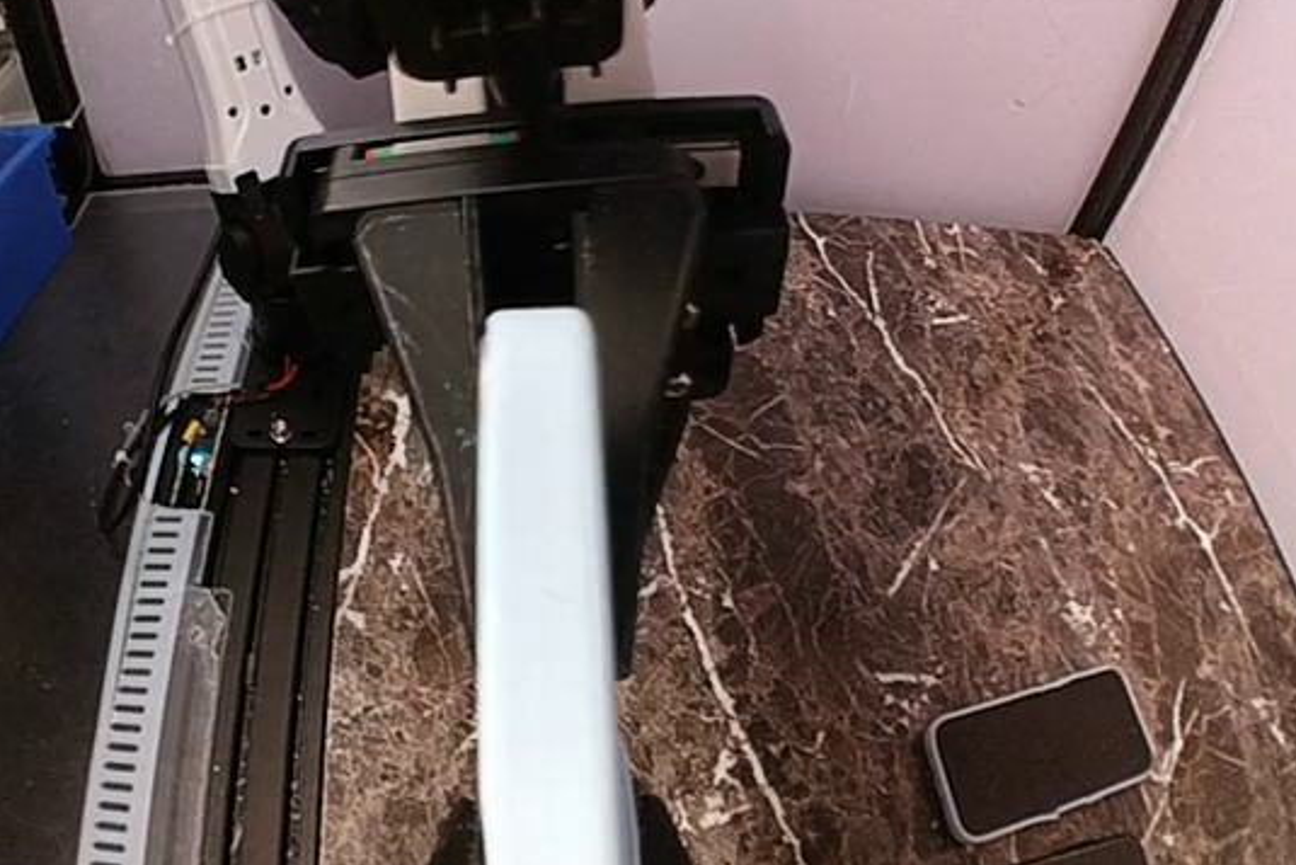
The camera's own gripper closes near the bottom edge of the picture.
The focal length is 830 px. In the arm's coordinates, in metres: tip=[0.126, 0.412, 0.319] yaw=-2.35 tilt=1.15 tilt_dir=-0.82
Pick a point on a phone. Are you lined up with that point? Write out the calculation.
Phone: at (1023, 759)
Going straight down, the gripper lands at: (559, 833)
Error right in the picture ≈ 0.283 m
Error up in the picture ≈ 0.082 m
Picture right, in the arm's axes = (cos(yaw), sin(yaw)) = (cos(-2.35), sin(-2.35)) = (-0.703, -0.711)
Picture up, in the arm's axes = (-sin(yaw), cos(yaw)) = (0.711, -0.703)
Move = error right × picture right + error up × picture up = 0.283 × (-0.703, -0.711) + 0.082 × (0.711, -0.703) = (-0.141, -0.259) m
Target = tip + move = (0.126, 0.412) + (-0.141, -0.259) = (-0.015, 0.153) m
Distance to move = √((-0.141)² + (-0.259)²) = 0.295 m
Lined up (within 0.02 m)? 0.295 ≥ 0.02, so no
